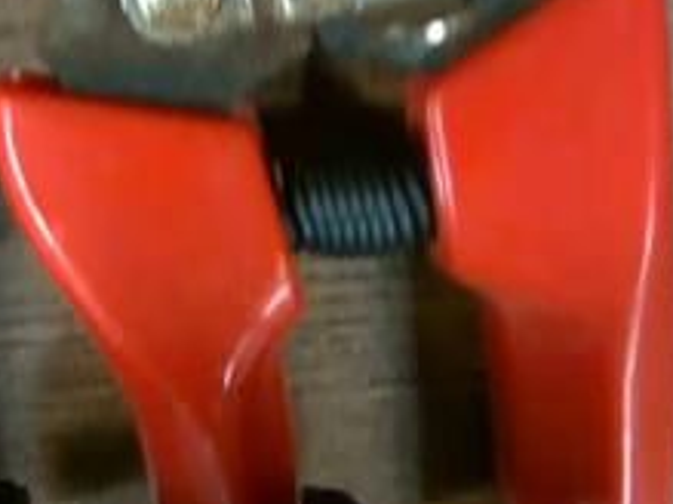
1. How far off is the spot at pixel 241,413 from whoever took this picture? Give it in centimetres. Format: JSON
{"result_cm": 8.1}
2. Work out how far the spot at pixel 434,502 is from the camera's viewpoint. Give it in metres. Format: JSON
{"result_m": 0.107}
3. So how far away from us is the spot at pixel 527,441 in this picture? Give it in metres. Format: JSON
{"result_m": 0.088}
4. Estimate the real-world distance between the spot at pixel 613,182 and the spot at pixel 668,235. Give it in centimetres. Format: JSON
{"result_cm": 0.6}
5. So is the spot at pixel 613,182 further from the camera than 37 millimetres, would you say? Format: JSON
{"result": true}
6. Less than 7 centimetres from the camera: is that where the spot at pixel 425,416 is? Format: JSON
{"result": false}
